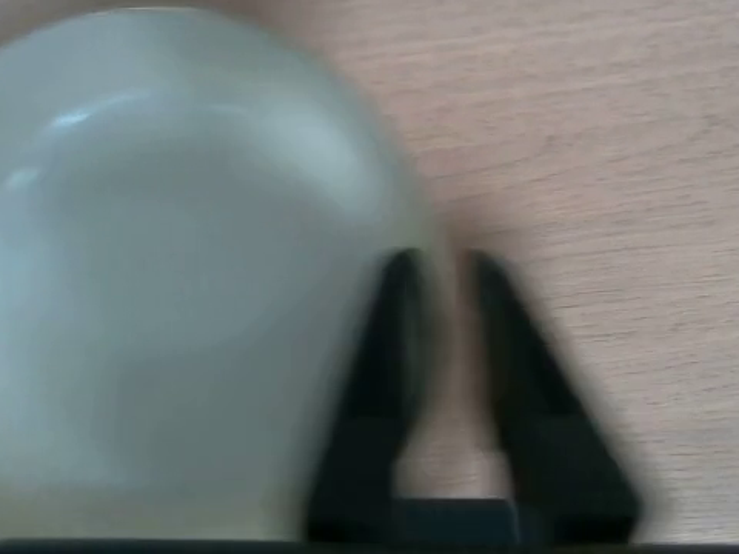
what depth is point (254, 323) at
I need it in centimetres. Reply in plain English. Answer: Looks like 14.8cm.
The small dish at (145, 277) — depth? I need it in centimetres. Reply in plain English. Answer: About 14.9cm.
Between the small dish at (145, 277) and point (468, 459), what's the distance? I need it in centimetres. Reply in plain English. Answer: Looks like 10.5cm.
